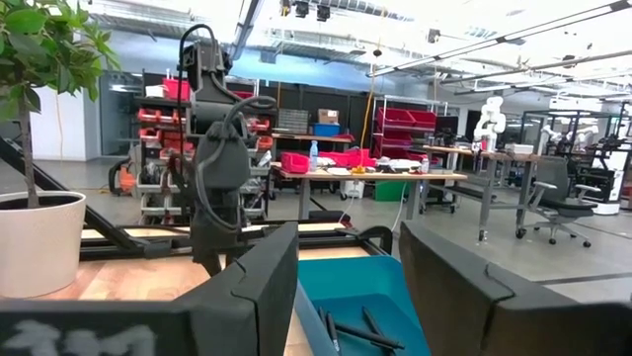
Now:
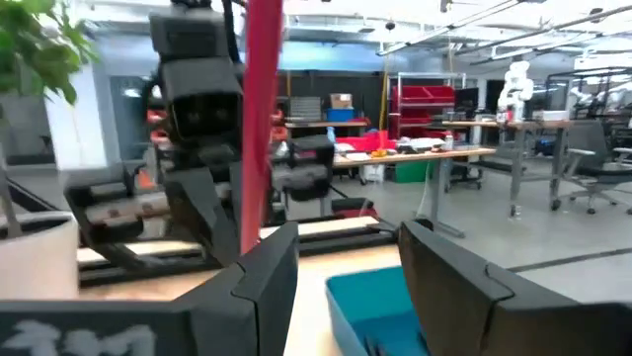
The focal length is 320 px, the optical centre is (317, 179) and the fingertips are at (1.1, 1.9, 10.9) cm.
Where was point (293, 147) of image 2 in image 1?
[277, 157]
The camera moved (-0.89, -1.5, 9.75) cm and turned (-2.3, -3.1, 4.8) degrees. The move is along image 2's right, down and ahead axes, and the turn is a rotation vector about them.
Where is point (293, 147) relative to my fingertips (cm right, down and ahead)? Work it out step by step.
In image 1: (277, 157)
Lens distortion: small
Corrected for the turn = (277, 157) rotated by (2.3, 3.1, -4.8) degrees = (292, 147)
Parallax in x = 292 - 293 = -1 px, too small to triangulate
Depth ≈ 26.0 cm
Right of the camera = (x - centre x) × depth / focal length = (293 - 317) × 26.0 / 320 = -1.9 cm
Down from the camera = (y - centre y) × depth / focal length = (147 - 179) × 26.0 / 320 = -2.6 cm
From the fingertips = (right, down, depth) - fingertips = (-1.9, -2.6, 26.0) - (1.1, 1.9, 10.9) = (-3.0, -4.5, 15.1) cm
Between the fingers? no
